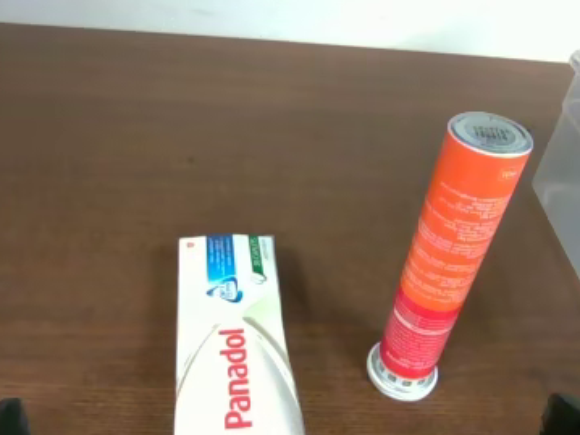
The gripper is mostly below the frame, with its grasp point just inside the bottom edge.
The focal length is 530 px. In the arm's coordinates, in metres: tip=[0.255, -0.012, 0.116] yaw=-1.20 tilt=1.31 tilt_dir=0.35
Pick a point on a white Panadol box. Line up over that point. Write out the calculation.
White Panadol box: pixel (236, 403)
Going straight down, the gripper lands: below the image
Offset right in the image ≈ -0.012 m
Offset up in the image ≈ 0.066 m
Image right, in the arm's axes = (cos(yaw), sin(yaw)) = (cos(-1.20), sin(-1.20)) = (0.362, -0.932)
Image up, in the arm's axes = (-sin(yaw), cos(yaw)) = (0.932, 0.362)
Move = offset right * image right + offset up * image up = -0.012 * (0.362, -0.932) + 0.066 * (0.932, 0.362) = (0.057, 0.035) m
New position = tip + move = (0.255, -0.012) + (0.057, 0.035) = (0.312, 0.023) m
Length of the move = sqrt(0.057^2 + 0.035^2) = 0.067 m
Lined up before the move (within 0.02 m)? 0.067 >= 0.02, so no
